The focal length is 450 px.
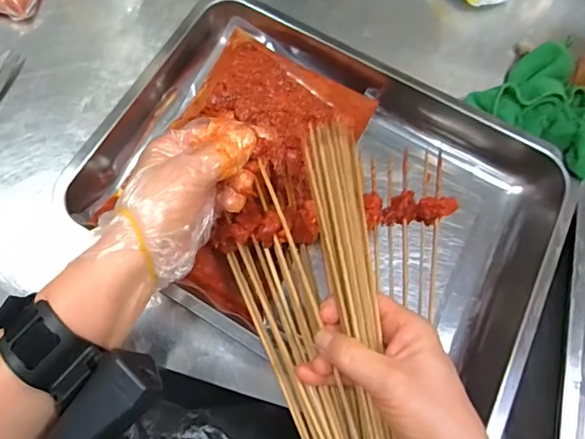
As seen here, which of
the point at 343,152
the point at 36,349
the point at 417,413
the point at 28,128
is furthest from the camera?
the point at 28,128

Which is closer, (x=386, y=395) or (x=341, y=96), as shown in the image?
(x=386, y=395)

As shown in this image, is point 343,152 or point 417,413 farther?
point 343,152

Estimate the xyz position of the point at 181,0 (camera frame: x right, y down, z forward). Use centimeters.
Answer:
(-12.8, -25.0, 48.1)

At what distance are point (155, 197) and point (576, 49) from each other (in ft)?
1.702

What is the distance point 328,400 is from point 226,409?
0.099 metres

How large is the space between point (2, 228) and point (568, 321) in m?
0.491

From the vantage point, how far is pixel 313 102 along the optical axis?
43.7 cm

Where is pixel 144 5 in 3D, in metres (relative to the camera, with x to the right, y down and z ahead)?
(-0.168, -0.240, 0.470)

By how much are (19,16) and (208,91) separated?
23.1cm

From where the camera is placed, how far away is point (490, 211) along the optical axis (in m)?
0.479

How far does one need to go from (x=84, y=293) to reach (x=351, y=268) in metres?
0.167

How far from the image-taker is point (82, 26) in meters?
0.458

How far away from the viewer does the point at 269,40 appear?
47.0cm

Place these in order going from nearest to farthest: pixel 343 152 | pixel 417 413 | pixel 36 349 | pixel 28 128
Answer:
1. pixel 36 349
2. pixel 417 413
3. pixel 343 152
4. pixel 28 128

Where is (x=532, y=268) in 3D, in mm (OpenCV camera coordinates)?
(195, 37, 421)

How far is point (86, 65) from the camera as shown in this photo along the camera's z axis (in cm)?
44.4

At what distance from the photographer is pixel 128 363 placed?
0.251 meters

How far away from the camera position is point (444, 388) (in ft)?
0.948

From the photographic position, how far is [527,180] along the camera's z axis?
0.466 meters

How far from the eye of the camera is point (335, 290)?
317mm

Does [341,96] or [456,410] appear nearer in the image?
[456,410]

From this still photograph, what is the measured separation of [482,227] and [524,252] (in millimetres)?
49
